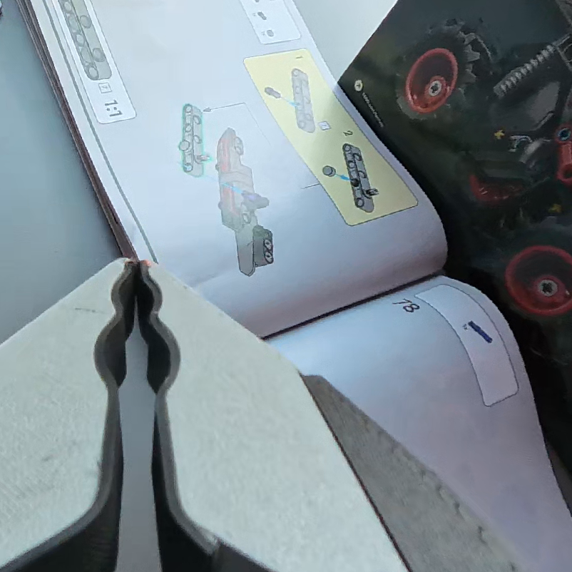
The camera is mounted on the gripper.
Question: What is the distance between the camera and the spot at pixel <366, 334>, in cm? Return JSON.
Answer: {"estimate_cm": 23.2}

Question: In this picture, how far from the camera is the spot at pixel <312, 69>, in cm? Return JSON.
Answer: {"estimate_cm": 28.3}

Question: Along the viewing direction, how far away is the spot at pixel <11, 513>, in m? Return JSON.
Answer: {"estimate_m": 0.064}

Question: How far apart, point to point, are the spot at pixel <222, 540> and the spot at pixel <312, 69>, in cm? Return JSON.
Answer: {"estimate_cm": 25.2}

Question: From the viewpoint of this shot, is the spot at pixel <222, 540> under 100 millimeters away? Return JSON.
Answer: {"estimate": true}

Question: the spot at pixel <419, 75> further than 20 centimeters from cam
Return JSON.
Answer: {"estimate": true}

